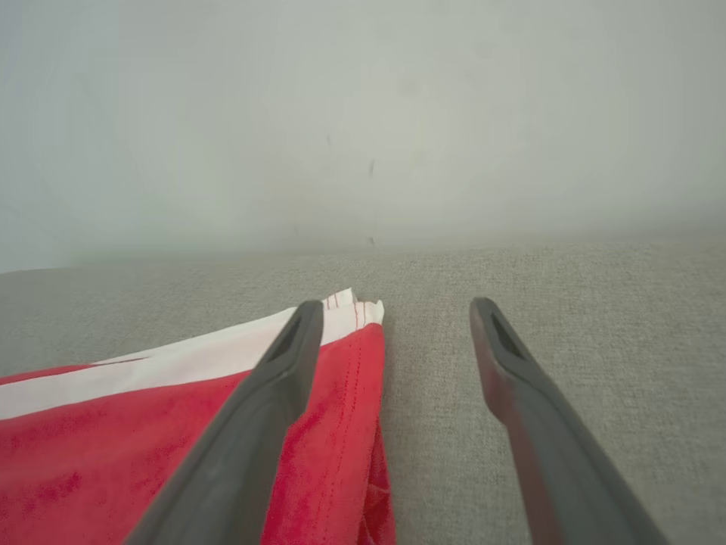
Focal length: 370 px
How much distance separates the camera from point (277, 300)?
Close to 11 inches.
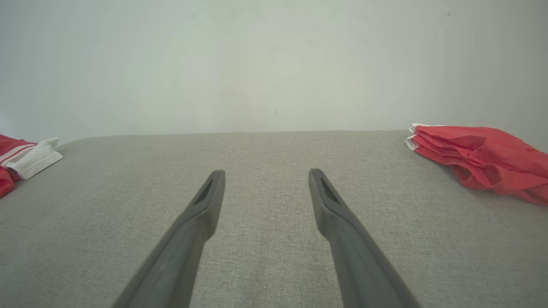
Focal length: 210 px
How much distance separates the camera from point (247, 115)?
Close to 24 inches.
